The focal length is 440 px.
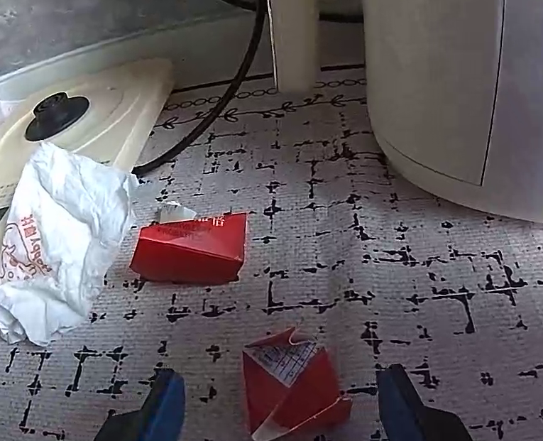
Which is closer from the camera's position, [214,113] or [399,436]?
[399,436]

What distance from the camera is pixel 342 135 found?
265mm

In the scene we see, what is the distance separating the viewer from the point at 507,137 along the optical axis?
0.157m

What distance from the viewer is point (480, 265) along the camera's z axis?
0.592 ft

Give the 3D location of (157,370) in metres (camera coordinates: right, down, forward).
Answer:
(-0.048, 0.062, 0.171)

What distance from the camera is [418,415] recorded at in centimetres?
8.4

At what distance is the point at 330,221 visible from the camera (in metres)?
0.215

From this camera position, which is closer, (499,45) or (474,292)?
(499,45)

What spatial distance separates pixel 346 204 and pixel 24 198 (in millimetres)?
167

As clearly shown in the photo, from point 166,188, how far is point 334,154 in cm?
10.3

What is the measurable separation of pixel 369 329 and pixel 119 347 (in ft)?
0.360

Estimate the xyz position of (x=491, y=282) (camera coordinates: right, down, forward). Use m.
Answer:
(0.097, 0.026, 0.173)

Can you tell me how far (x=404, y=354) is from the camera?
15.7 centimetres

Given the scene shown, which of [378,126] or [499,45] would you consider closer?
[499,45]

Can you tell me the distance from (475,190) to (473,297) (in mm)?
49

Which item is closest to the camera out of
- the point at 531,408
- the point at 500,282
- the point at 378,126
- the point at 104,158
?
the point at 531,408

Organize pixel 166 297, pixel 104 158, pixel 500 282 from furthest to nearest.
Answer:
1. pixel 104 158
2. pixel 166 297
3. pixel 500 282

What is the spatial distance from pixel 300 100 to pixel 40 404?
0.255 metres

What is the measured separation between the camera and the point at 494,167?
169mm

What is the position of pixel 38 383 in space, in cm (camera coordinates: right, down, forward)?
(-11.0, 7.4, 17.4)

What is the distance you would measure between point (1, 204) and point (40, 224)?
7.2cm

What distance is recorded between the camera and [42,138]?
0.289 m

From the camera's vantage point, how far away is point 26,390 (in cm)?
17.2
